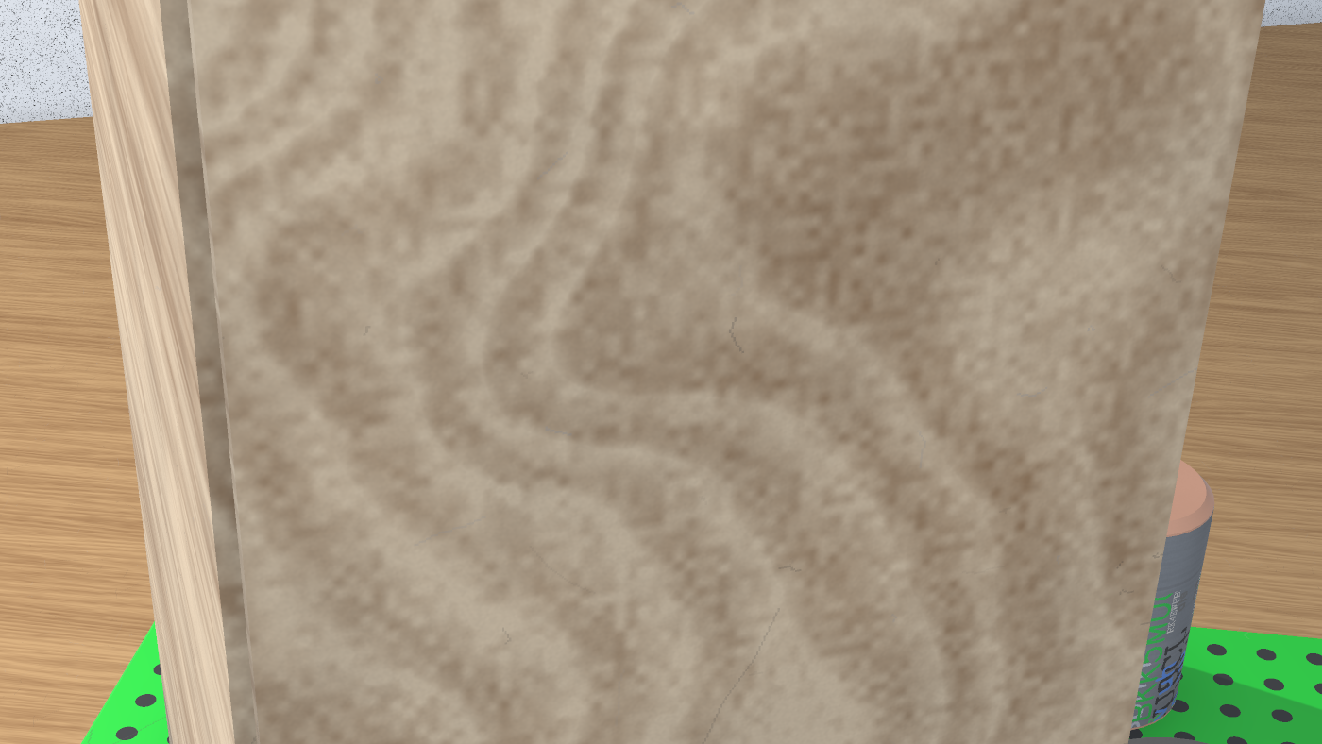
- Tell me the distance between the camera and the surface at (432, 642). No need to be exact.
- Roughly 12 inches.
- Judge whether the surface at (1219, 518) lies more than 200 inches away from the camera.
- No.
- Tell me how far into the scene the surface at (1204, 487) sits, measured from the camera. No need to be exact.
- Roughly 32 inches.
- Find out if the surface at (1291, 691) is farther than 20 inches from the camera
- Yes.
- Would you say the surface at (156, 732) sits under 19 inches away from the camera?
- No.
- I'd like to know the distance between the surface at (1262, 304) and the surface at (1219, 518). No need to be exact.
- Roughly 28 inches.
